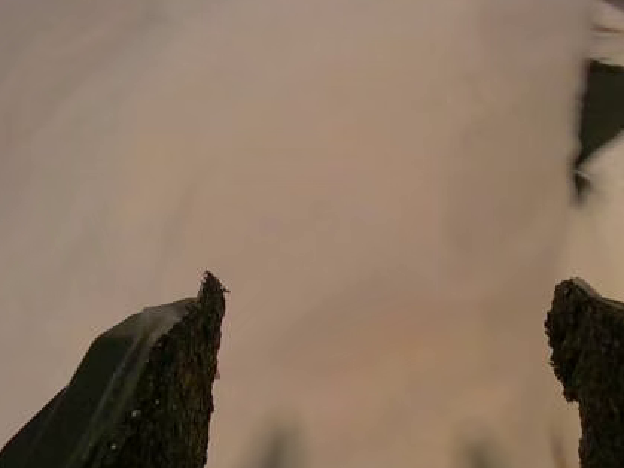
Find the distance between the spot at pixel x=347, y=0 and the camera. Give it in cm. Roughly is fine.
34
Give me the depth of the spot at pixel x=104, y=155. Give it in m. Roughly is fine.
0.29
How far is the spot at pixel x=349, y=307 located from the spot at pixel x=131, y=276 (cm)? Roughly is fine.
9
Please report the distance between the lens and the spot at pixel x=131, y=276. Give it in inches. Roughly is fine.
9
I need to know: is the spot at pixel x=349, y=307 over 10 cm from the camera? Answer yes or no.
yes
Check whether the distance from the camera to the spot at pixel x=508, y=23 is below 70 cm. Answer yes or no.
yes
